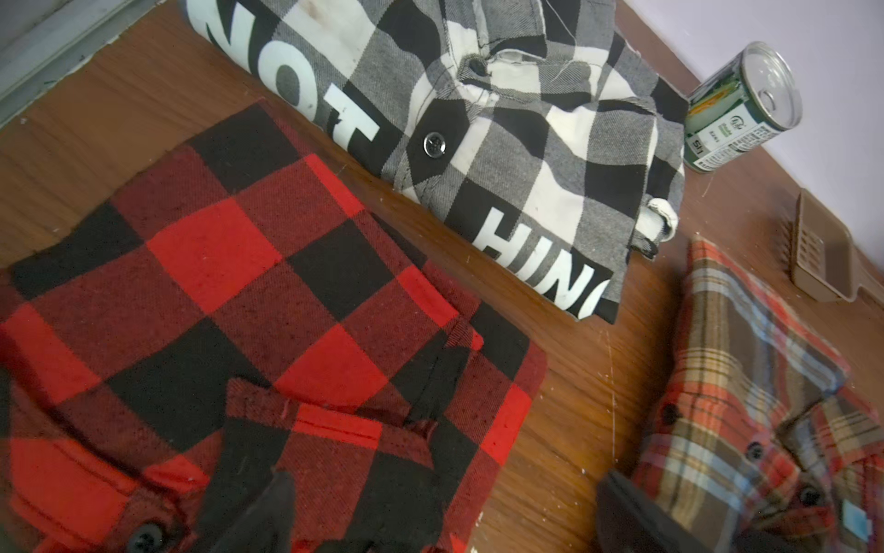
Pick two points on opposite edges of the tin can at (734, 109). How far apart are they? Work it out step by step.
Real size ≈ 6.6 cm
Edge pixels: (715, 73), (754, 147)
Size in the image = sqrt((754 - 715)^2 + (147 - 73)^2) = 84 px
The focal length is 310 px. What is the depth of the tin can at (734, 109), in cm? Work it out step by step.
Distance from the camera = focal length * real size / size in the image = 310 * 6.6 / 84 = 24.4 cm
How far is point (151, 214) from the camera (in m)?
0.127
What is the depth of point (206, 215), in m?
0.133
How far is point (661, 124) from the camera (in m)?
0.225
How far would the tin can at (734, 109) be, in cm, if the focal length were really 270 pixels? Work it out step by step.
Distance from the camera = focal length * real size / size in the image = 270 * 6.6 / 84 = 21.2 cm
